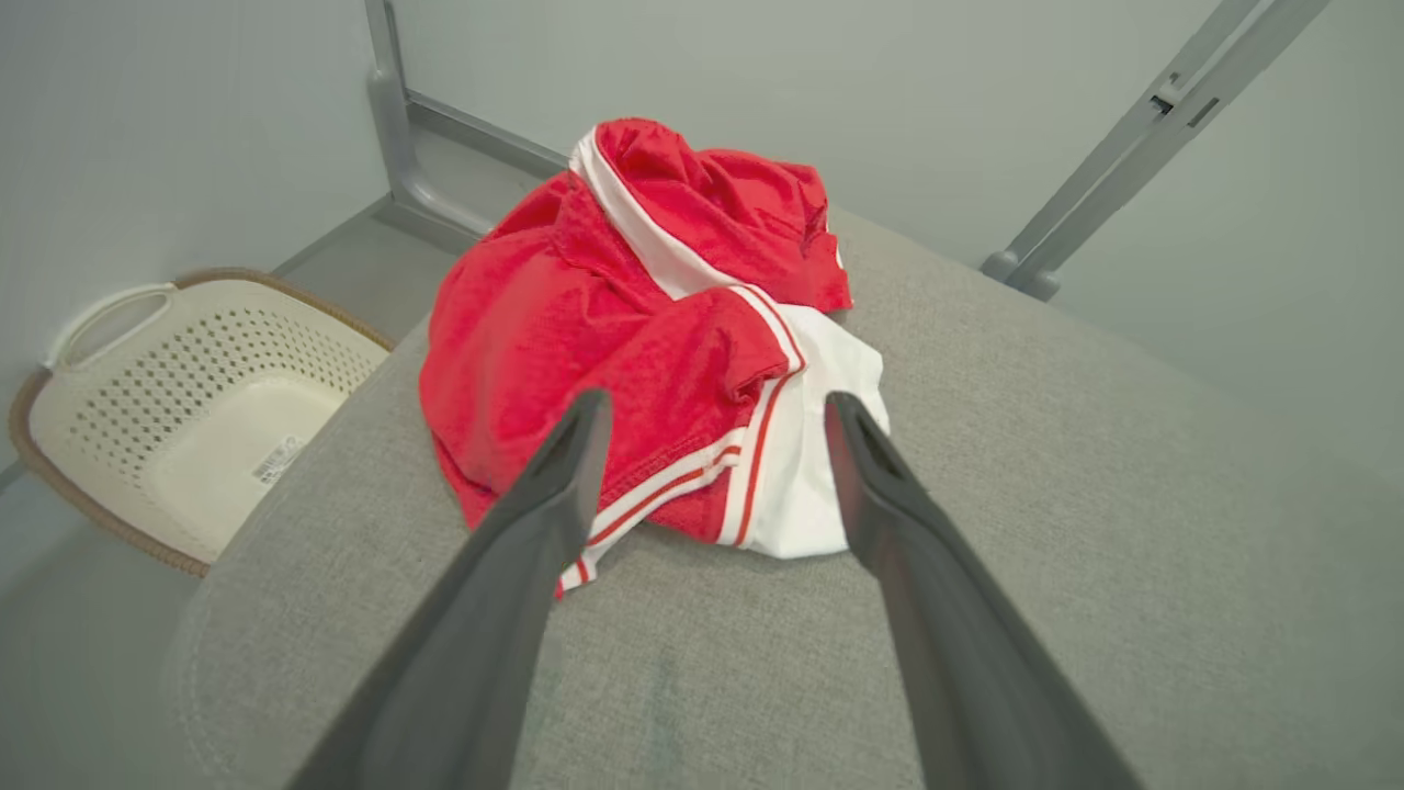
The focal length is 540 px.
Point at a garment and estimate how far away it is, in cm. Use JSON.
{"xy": [648, 328], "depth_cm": 23.3}
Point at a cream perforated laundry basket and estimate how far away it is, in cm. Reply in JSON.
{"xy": [166, 396], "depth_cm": 53.5}
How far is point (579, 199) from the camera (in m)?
0.25
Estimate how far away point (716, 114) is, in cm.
73.6
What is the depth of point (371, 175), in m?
0.67
